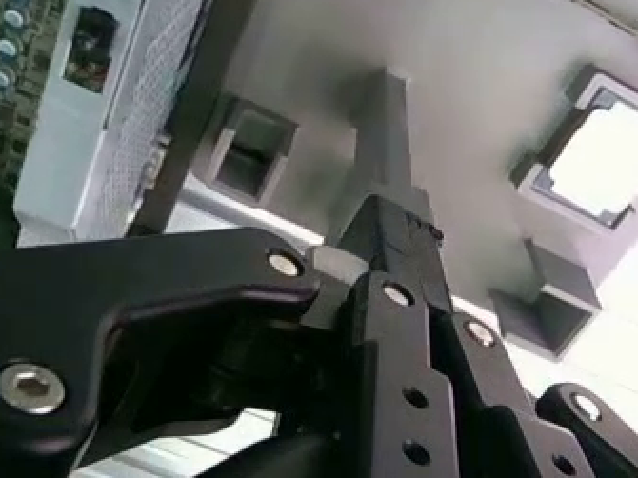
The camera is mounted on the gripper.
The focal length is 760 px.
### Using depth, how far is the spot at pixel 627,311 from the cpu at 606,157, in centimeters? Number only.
10.7

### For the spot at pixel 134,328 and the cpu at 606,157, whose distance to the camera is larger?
cpu at 606,157

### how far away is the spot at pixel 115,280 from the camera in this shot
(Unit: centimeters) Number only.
9.4

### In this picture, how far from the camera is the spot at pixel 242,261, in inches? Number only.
4.4

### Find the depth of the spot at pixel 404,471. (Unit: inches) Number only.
3.1

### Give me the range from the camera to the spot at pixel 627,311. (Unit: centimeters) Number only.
40.5

